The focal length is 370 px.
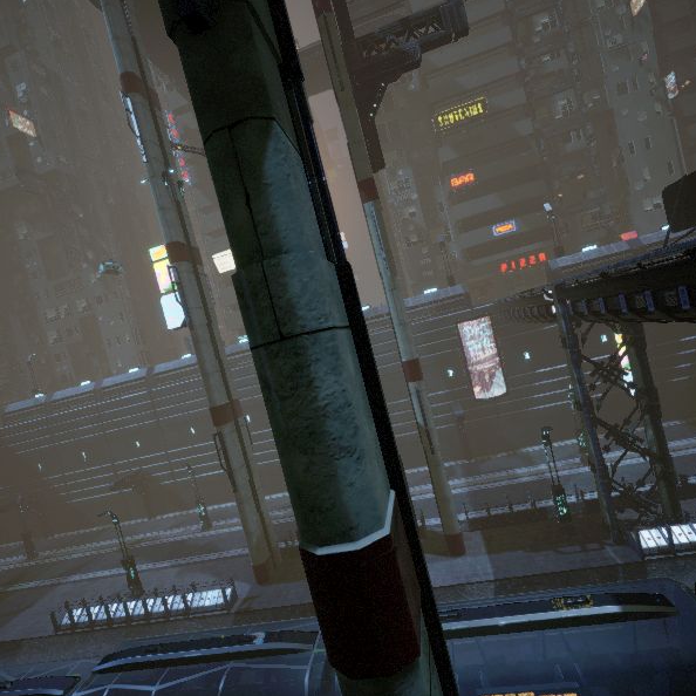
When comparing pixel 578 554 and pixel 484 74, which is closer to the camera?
pixel 578 554

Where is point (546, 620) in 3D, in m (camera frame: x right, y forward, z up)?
(4.25, 7.83, -5.83)

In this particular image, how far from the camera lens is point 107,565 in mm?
28283

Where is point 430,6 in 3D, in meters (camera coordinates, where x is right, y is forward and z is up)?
(8.30, 37.85, 34.10)

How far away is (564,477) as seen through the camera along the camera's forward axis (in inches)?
928

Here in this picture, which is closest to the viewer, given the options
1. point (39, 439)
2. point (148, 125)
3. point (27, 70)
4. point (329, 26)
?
point (329, 26)

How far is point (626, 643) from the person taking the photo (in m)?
8.38

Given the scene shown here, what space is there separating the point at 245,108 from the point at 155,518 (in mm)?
41393

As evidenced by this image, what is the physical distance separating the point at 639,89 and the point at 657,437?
40.1 m

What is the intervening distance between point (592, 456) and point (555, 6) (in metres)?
44.4

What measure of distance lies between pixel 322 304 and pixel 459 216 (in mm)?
39566

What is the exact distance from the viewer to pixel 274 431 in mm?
3234

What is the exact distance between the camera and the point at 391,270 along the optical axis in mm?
18270

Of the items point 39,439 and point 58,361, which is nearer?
point 39,439

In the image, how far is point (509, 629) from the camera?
7.96 m

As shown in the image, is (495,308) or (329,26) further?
(495,308)

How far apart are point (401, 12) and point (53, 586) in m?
53.8

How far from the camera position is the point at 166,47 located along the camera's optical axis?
34.3 metres

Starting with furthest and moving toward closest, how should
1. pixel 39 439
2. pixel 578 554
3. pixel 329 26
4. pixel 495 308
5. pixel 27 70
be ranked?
pixel 27 70
pixel 39 439
pixel 495 308
pixel 329 26
pixel 578 554

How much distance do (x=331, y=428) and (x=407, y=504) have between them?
160cm

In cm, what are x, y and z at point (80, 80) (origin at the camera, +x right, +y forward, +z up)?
(-3937, 5682, 3940)

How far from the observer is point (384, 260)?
1797 cm

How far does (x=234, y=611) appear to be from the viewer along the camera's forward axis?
18951mm
